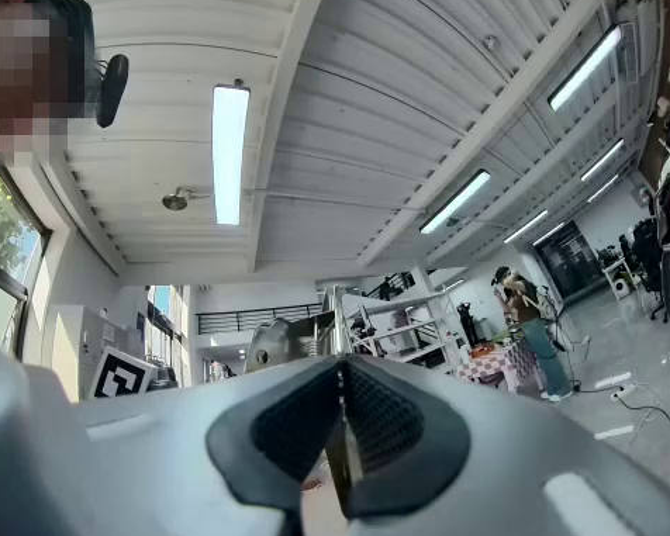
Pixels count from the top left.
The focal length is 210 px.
which of point <152, 244> and point <311, 266> does the camera see from farther away
1: point <311, 266> 2: point <152, 244>
1: point <311, 266>
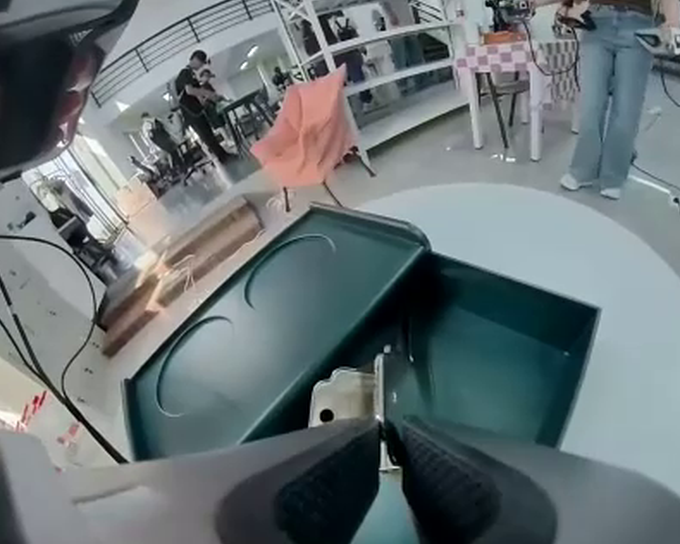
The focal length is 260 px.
which of point <500, 173> and point <543, 66> does the camera see from farther away
1: point <543, 66> 2: point <500, 173>
2: point <500, 173>
